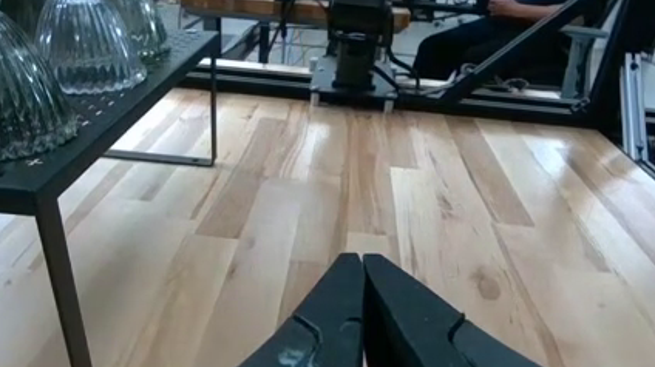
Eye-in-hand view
distance camera the spot at pixel column 227, row 284
Roughly is fine.
36 cm
Need depth of the spot at pixel column 133, row 74 from the camera. Roughly is fine.
31 cm
camera-to-spot at pixel column 448, row 267 minus camera-to-spot at pixel column 74, row 306? Roughly is fine.
16 cm
The spot at pixel column 240, row 346 and the spot at pixel column 252, row 198: distance? Roughly is fine.
18 cm
Do you think the spot at pixel column 240, row 346 or the spot at pixel column 252, row 198 is closer to the camera?
the spot at pixel column 240, row 346
does the spot at pixel column 78, row 219 sit further than 20 cm away from the lens
yes
Measure how far the spot at pixel column 448, row 267 and the spot at pixel column 78, row 219 are from each other. Roughly is fine.
31 cm
how far apart the spot at pixel column 227, row 284 and the spot at pixel column 74, row 306
Roughly is fine.
13 cm
